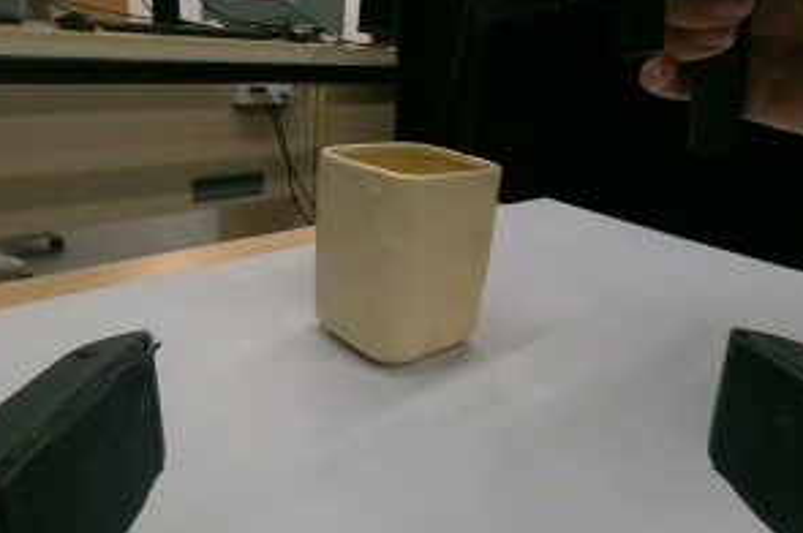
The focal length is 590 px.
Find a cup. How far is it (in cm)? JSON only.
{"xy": [406, 251], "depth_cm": 29.6}
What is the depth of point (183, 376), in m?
0.31
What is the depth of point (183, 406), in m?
0.29
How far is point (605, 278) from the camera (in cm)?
48.9
